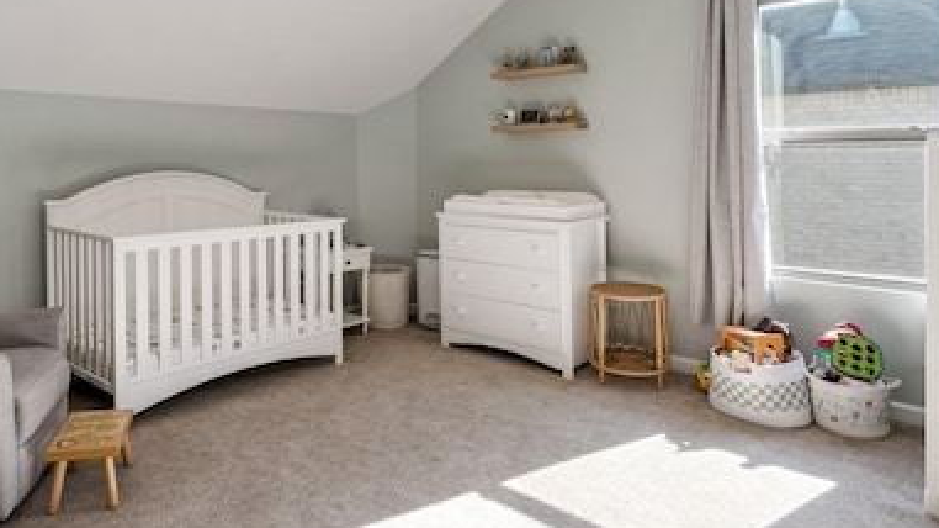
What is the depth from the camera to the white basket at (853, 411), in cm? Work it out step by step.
Edges: (808, 384), (899, 384)
True size across the view ≈ 38.5 cm
Size in pixels = 899 − 808 = 91 px
Focal length ≈ 680 px
Distance = focal length × true size ÷ size in pixels = 680 × 38.5 ÷ 91 = 287.7 cm
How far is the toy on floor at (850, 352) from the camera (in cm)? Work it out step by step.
Edges: (815, 355), (883, 355)
True size across the view ≈ 29.8 cm
Size in pixels = 883 − 815 = 68 px
Distance = focal length × true size ÷ size in pixels = 680 × 29.8 ÷ 68 = 298.0 cm
